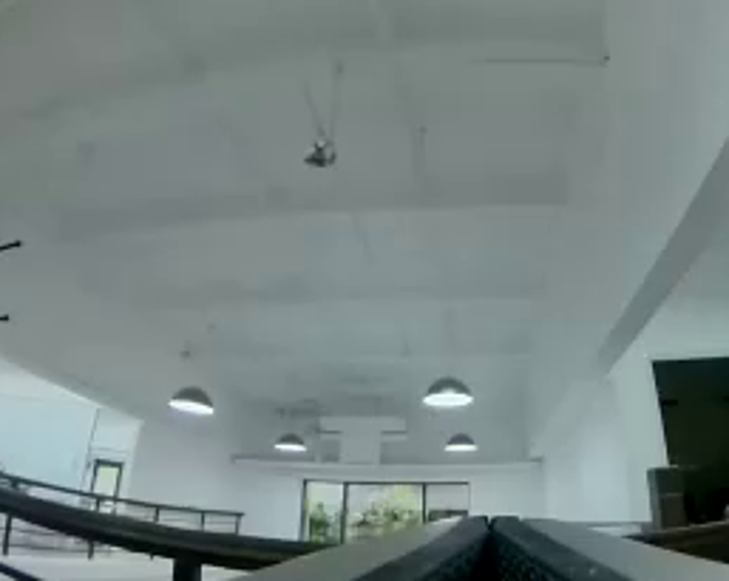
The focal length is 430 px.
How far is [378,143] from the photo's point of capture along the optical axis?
357.2 centimetres

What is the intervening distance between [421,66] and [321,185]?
156.8cm

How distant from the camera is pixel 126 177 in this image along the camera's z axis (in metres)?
4.276

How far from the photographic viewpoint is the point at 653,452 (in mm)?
3191

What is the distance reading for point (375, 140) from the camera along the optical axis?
3547 mm

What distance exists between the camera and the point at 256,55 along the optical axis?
9.820 feet

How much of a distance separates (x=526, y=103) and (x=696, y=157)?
5.576 ft

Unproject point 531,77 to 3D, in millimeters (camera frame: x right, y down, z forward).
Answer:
(1140, -1579, 2782)

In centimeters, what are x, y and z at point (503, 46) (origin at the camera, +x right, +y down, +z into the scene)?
(87.1, -170.2, 263.2)

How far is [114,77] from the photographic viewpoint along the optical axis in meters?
3.237

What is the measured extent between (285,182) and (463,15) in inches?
88.73

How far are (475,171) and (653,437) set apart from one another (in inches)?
119.98

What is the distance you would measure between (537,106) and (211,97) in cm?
255.4

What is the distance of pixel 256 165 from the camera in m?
3.972

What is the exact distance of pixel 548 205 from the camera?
381.9 cm

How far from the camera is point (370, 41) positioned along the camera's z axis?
2.786 metres

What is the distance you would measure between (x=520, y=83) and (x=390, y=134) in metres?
1.129

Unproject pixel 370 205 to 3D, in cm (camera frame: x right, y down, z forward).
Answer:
(4.2, -84.0, 426.2)
